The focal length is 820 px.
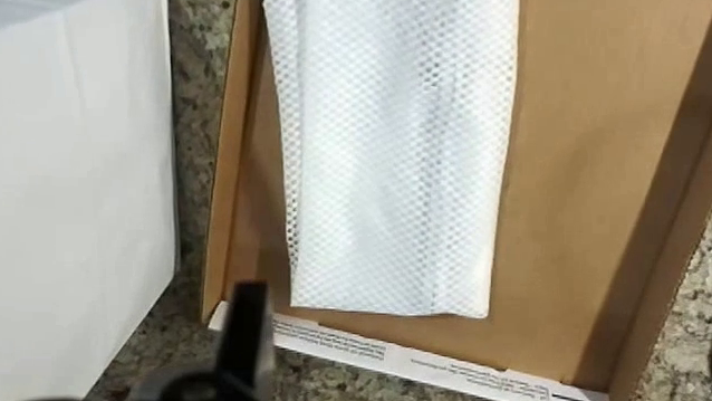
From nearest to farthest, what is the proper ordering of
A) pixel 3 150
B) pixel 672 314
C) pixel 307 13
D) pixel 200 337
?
1. pixel 3 150
2. pixel 307 13
3. pixel 672 314
4. pixel 200 337

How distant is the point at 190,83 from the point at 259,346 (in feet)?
1.590

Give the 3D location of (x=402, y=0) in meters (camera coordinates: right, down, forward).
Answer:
(0.029, -0.126, 0.523)

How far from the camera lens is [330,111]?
557mm

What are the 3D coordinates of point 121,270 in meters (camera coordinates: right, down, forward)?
(-0.155, 0.047, 0.537)

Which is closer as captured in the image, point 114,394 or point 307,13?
point 307,13

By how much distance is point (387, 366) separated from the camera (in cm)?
62.5

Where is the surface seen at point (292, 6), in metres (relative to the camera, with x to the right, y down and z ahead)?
(-0.041, -0.124, 0.529)

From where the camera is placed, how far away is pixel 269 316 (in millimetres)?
146

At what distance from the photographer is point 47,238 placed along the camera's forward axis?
43.7 centimetres

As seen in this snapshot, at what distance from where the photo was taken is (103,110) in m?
0.483

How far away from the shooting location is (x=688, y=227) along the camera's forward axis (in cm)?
56.9

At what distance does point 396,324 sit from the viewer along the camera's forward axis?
0.632m

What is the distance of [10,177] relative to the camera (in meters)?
0.396

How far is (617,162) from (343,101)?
0.639 feet

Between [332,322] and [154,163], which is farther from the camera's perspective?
[332,322]

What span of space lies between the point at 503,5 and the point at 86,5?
248 mm

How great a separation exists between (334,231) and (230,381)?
474 millimetres

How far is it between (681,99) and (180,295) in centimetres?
40.3

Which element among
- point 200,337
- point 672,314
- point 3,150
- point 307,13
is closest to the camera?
point 3,150

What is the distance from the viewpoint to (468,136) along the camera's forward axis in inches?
21.72

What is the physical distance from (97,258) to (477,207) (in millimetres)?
255
